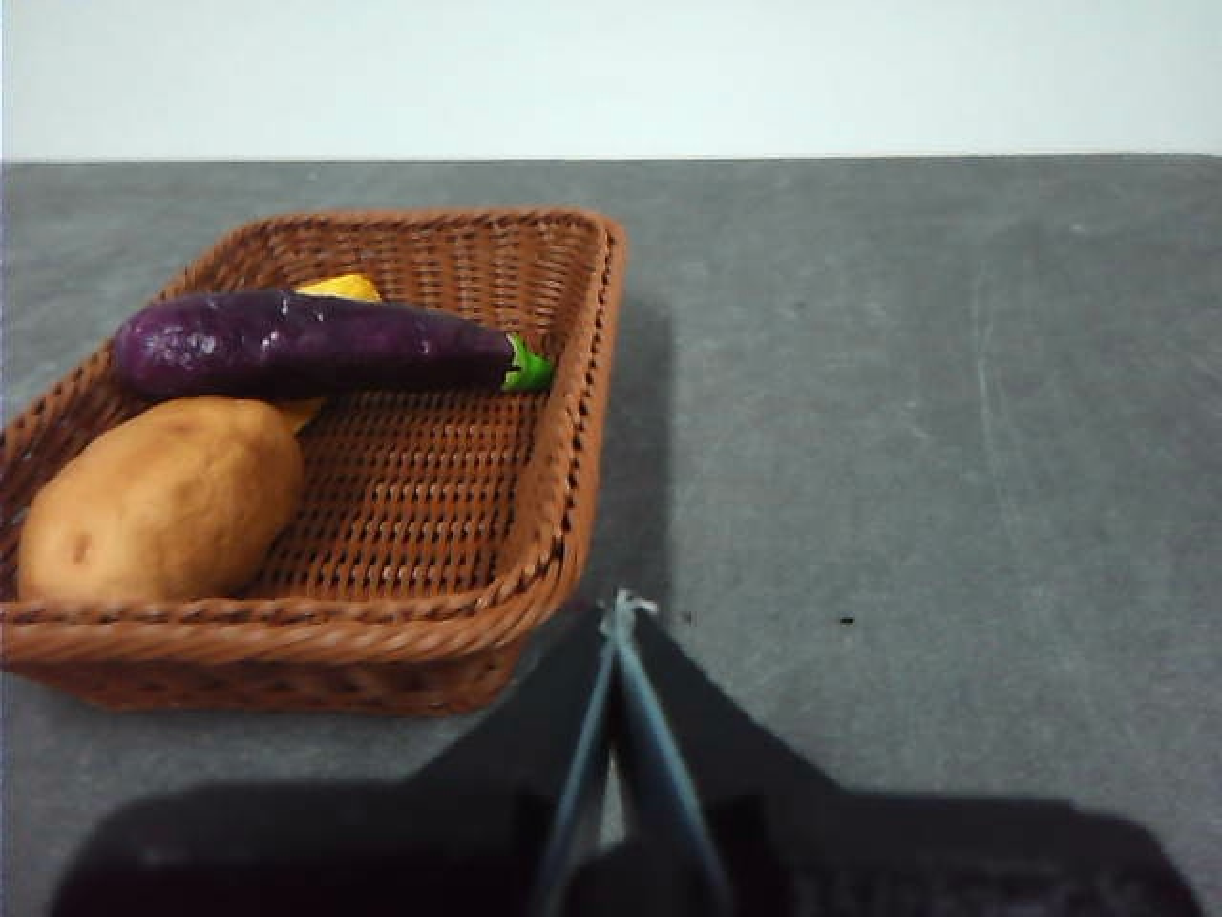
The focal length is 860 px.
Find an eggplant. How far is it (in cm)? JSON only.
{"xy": [256, 342], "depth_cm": 29.2}
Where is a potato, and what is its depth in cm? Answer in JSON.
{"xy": [172, 507], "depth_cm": 24.7}
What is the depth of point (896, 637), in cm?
27.7
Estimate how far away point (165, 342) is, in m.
0.282
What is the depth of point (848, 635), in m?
0.279
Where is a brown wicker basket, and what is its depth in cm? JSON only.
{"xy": [434, 543], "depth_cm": 30.8}
